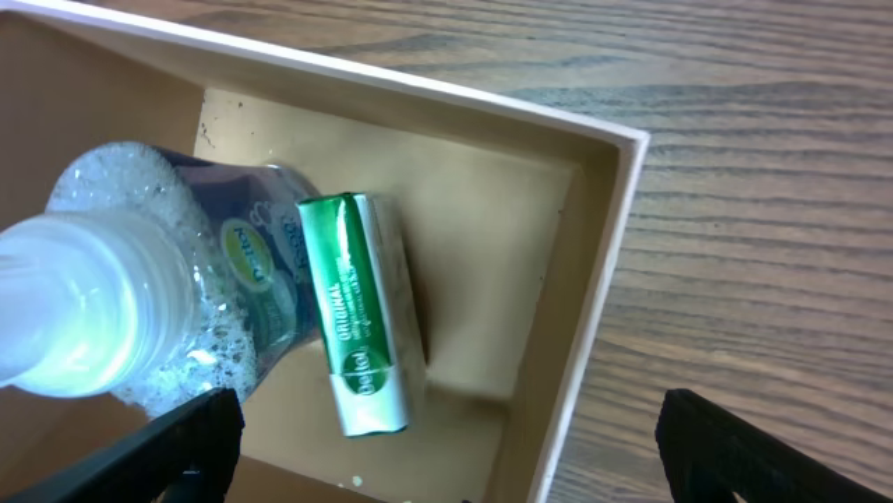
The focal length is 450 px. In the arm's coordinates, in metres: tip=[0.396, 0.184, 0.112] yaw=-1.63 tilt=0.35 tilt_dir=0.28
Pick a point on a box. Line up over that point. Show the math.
Box: pixel (507, 173)
Spot straight below the gripper: (473, 299)
Gap right in the picture ≈ 0.014 m
Gap up in the picture ≈ 0.059 m
Picture right, in the arm's axes = (cos(yaw), sin(yaw)) = (cos(-1.63), sin(-1.63)) = (-0.059, -0.998)
Picture up, in the arm's axes = (-sin(yaw), cos(yaw)) = (0.998, -0.059)
Move = gap right × picture right + gap up × picture up = 0.014 × (-0.059, -0.998) + 0.059 × (0.998, -0.059) = (0.058, -0.017) m
Target = tip + move = (0.396, 0.184) + (0.058, -0.017) = (0.454, 0.167) m
Distance to move = √(0.058² + (-0.017)²) = 0.060 m
Lined up to begin with (within 0.02 m)? 0.060 ≥ 0.02, so no
